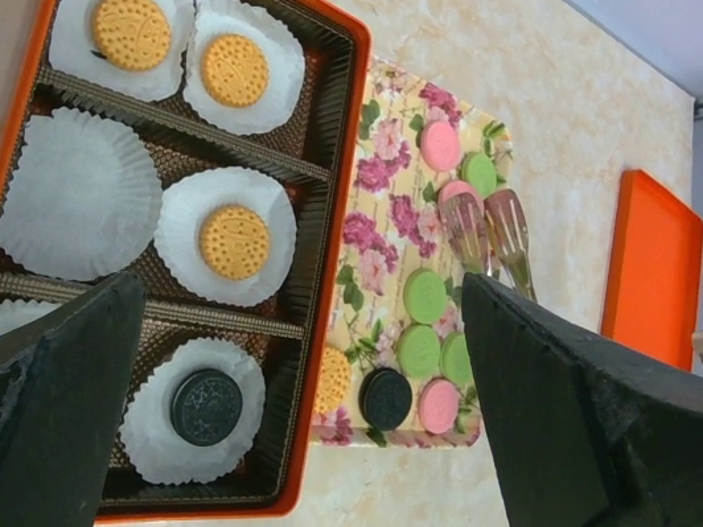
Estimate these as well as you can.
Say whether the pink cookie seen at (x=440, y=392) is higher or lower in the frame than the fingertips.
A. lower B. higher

A

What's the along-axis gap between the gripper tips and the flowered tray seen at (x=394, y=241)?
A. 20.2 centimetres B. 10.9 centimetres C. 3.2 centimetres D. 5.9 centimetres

A

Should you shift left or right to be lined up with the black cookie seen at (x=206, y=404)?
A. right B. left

B

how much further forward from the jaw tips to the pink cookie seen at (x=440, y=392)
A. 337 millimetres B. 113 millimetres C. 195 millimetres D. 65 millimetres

B

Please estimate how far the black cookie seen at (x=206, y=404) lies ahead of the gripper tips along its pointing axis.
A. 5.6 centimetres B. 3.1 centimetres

A

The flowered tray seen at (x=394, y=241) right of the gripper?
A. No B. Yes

B

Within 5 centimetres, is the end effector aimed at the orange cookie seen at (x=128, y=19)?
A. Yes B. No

B

